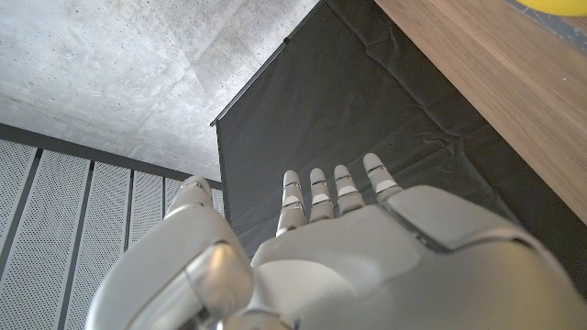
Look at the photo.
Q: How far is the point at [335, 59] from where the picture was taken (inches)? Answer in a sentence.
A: The point at [335, 59] is at a depth of 29.7 inches.
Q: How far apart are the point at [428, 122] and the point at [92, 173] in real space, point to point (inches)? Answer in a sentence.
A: The point at [92, 173] lies at a distance from the point at [428, 122] of about 62.4 inches.
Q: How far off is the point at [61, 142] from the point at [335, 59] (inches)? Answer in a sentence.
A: The straight-line distance between the point at [335, 59] and the point at [61, 142] is 57.5 inches.
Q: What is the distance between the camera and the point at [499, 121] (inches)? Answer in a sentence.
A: The point at [499, 121] appears at a camera distance of 16.0 inches.
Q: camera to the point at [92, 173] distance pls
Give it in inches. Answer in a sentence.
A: The depth at the point at [92, 173] is 44.9 inches.
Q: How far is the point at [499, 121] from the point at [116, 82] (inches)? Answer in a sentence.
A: The Euclidean distance from the point at [499, 121] to the point at [116, 82] measures 54.1 inches.
